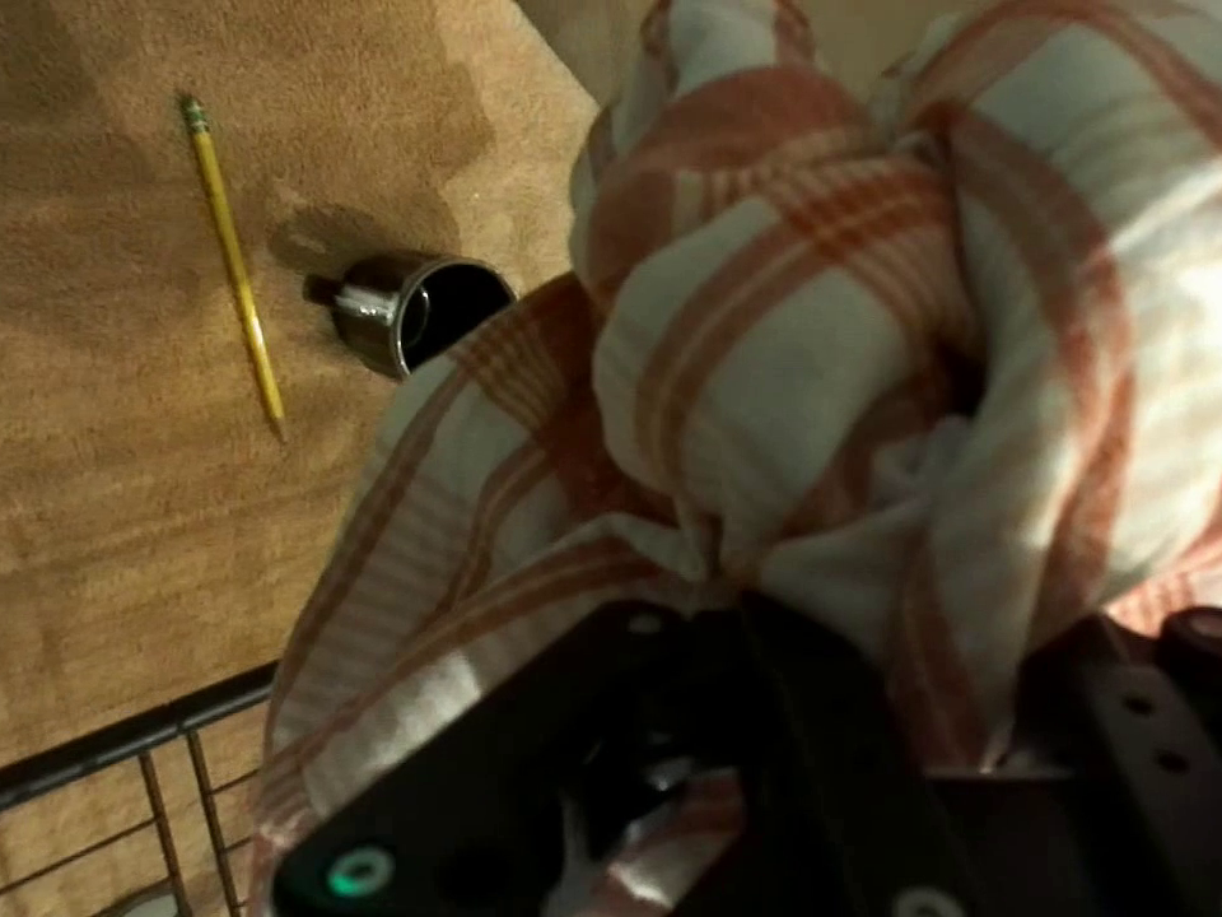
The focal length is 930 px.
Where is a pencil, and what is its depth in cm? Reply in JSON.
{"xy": [191, 103], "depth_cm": 42.5}
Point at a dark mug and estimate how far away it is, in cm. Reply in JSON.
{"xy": [406, 301], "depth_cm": 44.7}
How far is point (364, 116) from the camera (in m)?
0.481
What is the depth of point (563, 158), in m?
0.569
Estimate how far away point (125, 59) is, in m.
0.404
